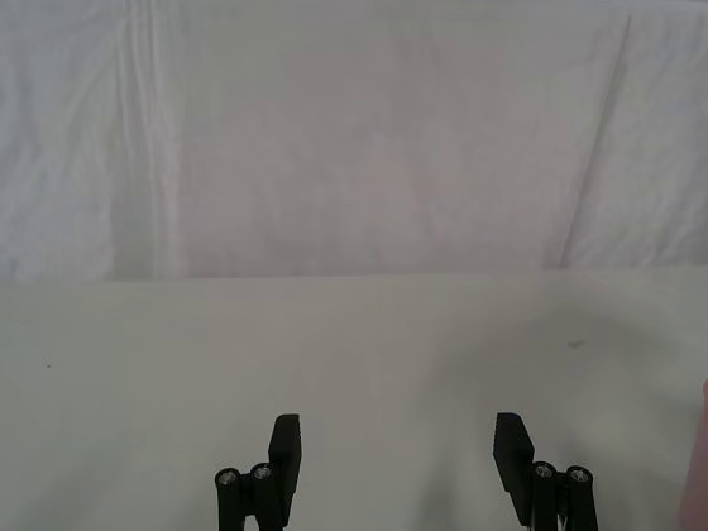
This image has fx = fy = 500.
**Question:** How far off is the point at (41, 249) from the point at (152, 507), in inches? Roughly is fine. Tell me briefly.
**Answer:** The Euclidean distance from the point at (152, 507) to the point at (41, 249) measures 16 in.

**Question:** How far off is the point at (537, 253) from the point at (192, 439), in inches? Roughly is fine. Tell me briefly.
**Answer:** The Euclidean distance from the point at (192, 439) to the point at (537, 253) measures 20 in.

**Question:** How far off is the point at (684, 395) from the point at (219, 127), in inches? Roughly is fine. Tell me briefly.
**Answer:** The Euclidean distance from the point at (219, 127) to the point at (684, 395) measures 20 in.

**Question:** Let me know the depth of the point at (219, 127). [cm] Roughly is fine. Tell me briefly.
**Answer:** In camera coordinates, the point at (219, 127) has a depth of 55 cm.

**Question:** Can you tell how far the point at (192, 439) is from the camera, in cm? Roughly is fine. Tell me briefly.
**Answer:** From where the picture was taken, the point at (192, 439) is about 36 cm away.

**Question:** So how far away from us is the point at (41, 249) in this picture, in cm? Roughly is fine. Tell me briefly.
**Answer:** In this image, the depth of the point at (41, 249) is roughly 59 cm.

